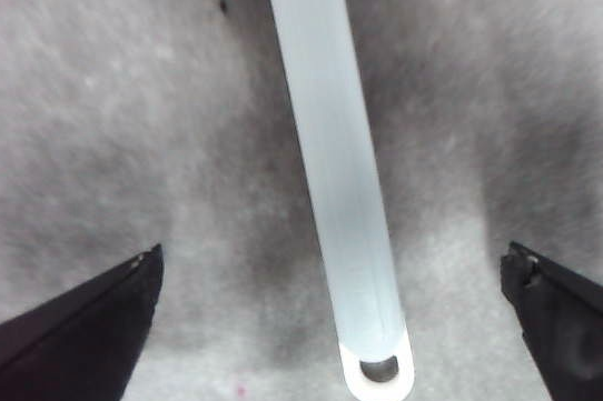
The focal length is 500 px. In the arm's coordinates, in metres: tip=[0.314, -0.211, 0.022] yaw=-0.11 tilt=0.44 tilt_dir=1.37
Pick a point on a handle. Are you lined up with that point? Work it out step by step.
Handle: at (333, 181)
Going straight down, the gripper lands at: (334, 259)
Gap right in the picture ≈ 0.000 m
Gap up in the picture ≈ 0.021 m
Picture right, in the arm's axes = (cos(yaw), sin(yaw)) = (cos(-0.11), sin(-0.11)) = (0.994, -0.110)
Picture up, in the arm's axes = (-sin(yaw), cos(yaw)) = (0.110, 0.994)
Move = gap right × picture right + gap up × picture up = 0.000 × (0.994, -0.110) + 0.021 × (0.110, 0.994) = (0.002, 0.021) m
Target = tip + move = (0.314, -0.211) + (0.002, 0.021) = (0.316, -0.190) m
Length of the move = √(0.002² + 0.021²) = 0.021 m
Lined up (within 0.02 m)? 0.021 ≥ 0.02, so no
